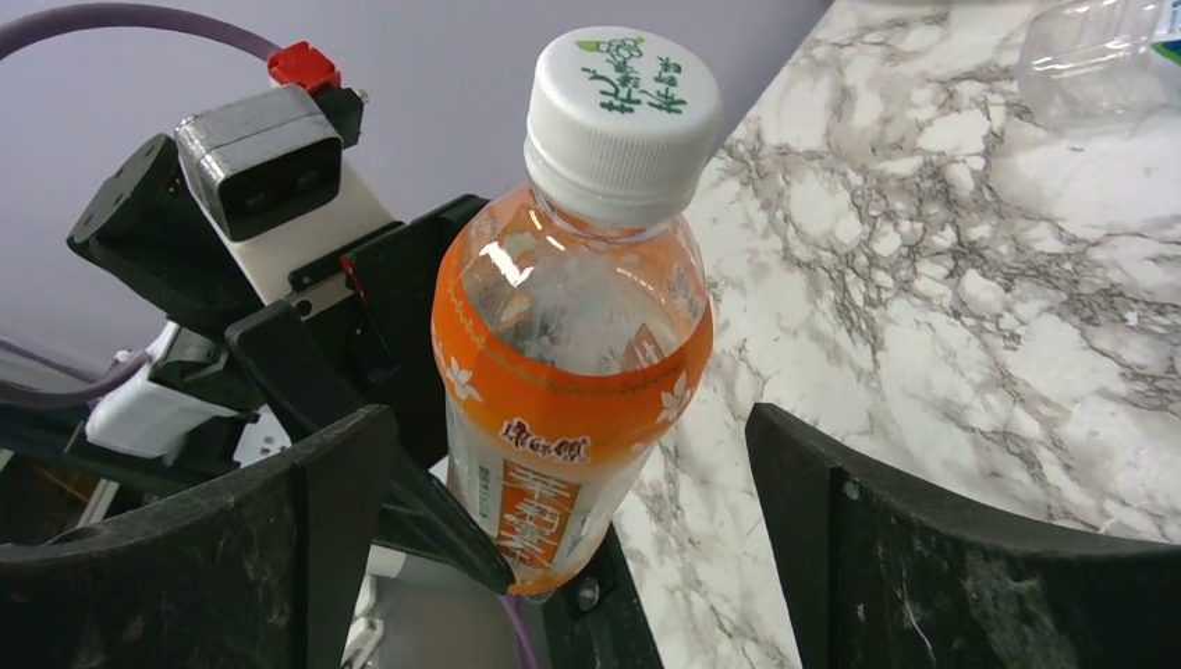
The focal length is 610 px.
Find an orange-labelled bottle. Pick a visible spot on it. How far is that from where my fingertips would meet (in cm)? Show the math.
Where the fingertips would meet: pixel (567, 413), depth ≈ 14.9 cm
Orange-labelled bottle: pixel (571, 319), depth ≈ 11.1 cm
Ahead = object depth − fingertip depth = 11.1 − 14.9 = -3.8 cm
Right of the fingertips ≈ 0.3 cm
Down from the fingertips ≈ -2.2 cm
Distance = √(ahead² + right² + down²) = √((-3.8)² + 0.3² + (-2.2)²) = 4.4 cm
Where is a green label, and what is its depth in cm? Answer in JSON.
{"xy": [632, 91], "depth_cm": 8.7}
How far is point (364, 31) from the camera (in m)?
0.602
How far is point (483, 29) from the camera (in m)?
0.627
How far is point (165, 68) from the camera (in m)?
0.573
